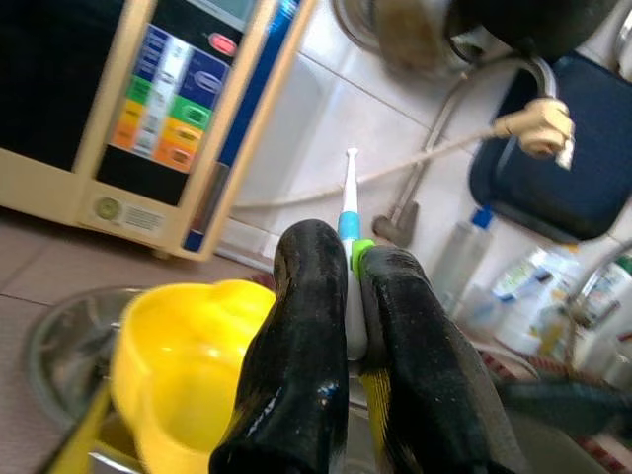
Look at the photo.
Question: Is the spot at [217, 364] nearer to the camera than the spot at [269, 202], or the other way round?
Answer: The spot at [217, 364]

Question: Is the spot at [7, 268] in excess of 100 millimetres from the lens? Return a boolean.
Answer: True

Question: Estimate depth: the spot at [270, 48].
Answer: 340 millimetres

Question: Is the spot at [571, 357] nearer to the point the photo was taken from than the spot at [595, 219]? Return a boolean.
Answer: False

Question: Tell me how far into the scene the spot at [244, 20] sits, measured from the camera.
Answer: 325 millimetres

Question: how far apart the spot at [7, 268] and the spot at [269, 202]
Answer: 317 millimetres

